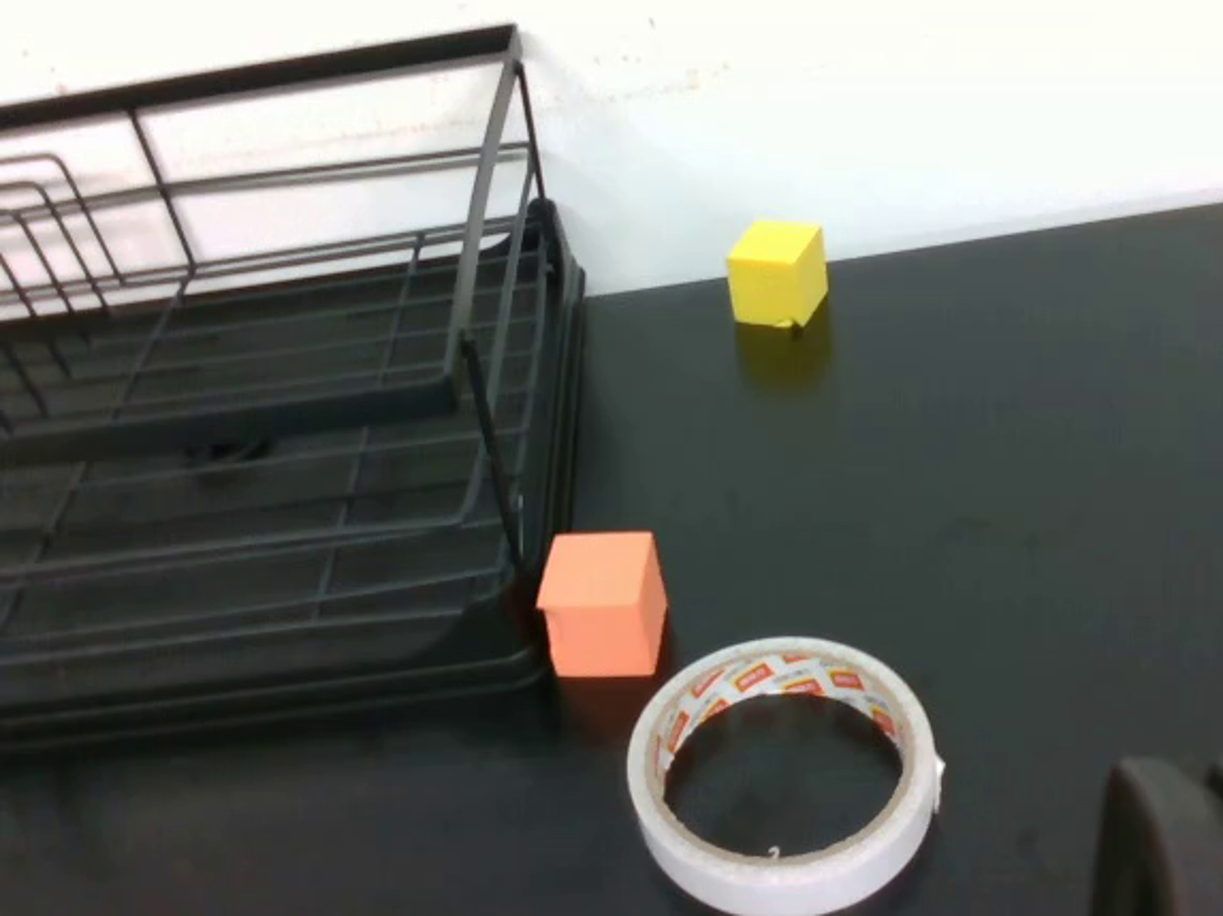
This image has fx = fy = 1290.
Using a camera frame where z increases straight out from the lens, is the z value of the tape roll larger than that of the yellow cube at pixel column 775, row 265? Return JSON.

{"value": "no"}

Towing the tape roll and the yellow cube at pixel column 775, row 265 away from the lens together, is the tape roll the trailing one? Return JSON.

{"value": "yes"}

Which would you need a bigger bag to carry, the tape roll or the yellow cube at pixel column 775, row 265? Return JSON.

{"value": "the tape roll"}

